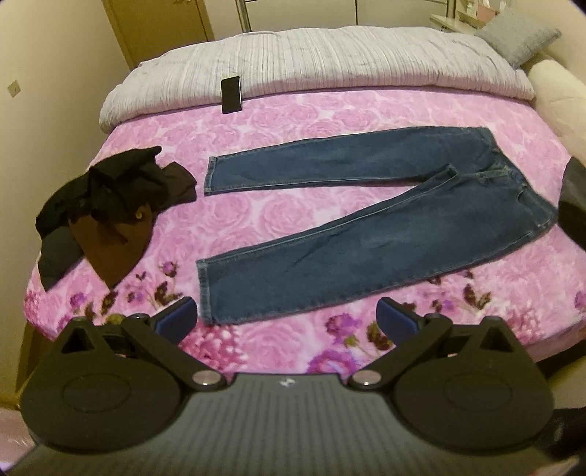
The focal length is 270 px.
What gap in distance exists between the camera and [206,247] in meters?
0.586

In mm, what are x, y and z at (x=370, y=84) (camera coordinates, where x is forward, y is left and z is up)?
(896, -302, 587)

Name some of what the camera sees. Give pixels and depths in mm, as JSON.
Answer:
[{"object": "black phone", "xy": [232, 94], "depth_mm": 881}, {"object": "pink floral bedspread", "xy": [293, 121], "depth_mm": 810}, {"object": "rolled grey-white duvet", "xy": [311, 62], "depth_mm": 872}]

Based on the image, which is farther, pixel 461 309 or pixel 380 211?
pixel 380 211

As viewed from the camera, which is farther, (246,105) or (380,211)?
(246,105)

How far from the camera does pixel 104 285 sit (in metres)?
0.553

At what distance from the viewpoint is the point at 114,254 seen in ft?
1.838

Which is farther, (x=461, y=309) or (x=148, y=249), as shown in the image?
(x=148, y=249)

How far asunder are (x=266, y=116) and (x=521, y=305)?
35.68 inches

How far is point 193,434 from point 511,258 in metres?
0.681

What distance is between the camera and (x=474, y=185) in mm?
578

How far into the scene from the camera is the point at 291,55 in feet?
2.925

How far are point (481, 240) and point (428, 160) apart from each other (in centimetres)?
25.2

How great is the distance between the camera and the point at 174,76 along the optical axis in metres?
0.904

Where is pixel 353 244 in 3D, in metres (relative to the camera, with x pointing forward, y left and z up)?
(0.536, -0.123, -0.015)

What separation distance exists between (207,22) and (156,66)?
1.026 meters

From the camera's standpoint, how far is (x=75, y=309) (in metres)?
0.522

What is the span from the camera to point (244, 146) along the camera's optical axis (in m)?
0.767
